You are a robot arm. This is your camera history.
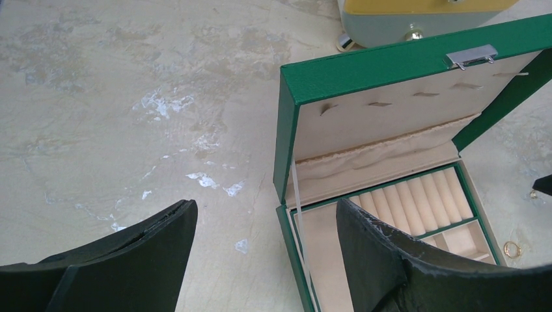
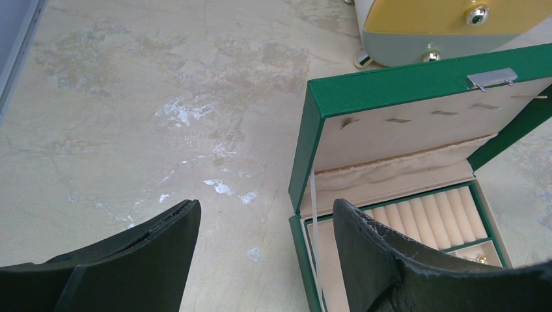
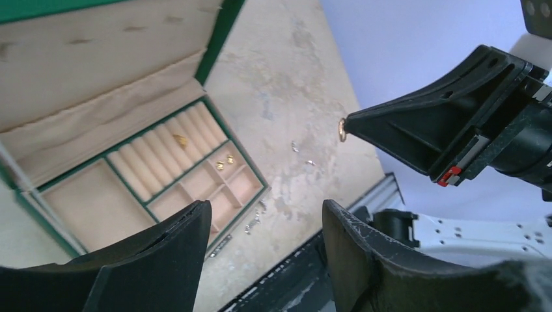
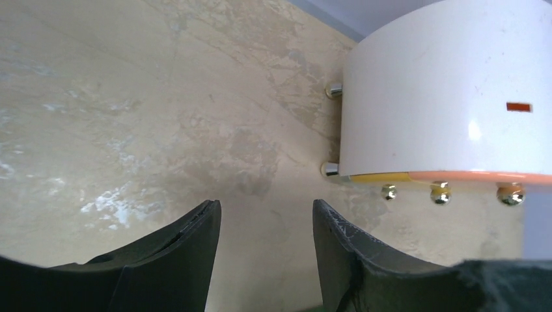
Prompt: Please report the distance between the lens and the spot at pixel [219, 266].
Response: I'd estimate 34.4 centimetres.

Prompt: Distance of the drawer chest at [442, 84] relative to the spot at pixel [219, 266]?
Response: I get 31.3 centimetres.

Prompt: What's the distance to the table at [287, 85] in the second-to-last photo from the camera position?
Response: It's 59.2 centimetres away.

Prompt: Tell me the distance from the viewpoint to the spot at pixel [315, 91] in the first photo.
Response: Looks like 15.2 centimetres.

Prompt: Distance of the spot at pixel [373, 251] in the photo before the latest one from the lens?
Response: Depth: 7.9 centimetres.

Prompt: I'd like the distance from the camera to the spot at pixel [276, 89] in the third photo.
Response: That's 56.5 centimetres.

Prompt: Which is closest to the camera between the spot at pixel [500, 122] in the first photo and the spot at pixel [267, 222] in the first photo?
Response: The spot at pixel [267, 222] in the first photo is closest.

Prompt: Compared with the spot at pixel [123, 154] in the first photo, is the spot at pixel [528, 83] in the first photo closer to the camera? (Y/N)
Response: Y.

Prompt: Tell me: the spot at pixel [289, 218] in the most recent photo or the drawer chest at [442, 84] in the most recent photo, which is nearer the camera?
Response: The drawer chest at [442, 84] in the most recent photo is closer to the camera.

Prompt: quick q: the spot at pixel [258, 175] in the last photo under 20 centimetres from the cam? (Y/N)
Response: N.

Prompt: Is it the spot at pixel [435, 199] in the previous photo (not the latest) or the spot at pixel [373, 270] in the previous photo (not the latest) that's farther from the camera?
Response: The farther one is the spot at pixel [435, 199] in the previous photo (not the latest).

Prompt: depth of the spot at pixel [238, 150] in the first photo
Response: Close to 36.5 centimetres.

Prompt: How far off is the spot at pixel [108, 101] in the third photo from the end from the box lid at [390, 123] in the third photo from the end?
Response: ~36.1 centimetres

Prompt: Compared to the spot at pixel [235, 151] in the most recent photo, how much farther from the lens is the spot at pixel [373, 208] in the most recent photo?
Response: I'd say 10.3 centimetres.

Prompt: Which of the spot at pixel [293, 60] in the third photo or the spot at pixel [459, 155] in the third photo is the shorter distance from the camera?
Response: Pretty sure it's the spot at pixel [459, 155] in the third photo.

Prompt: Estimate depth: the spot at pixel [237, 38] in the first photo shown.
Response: Approximately 40.5 centimetres.

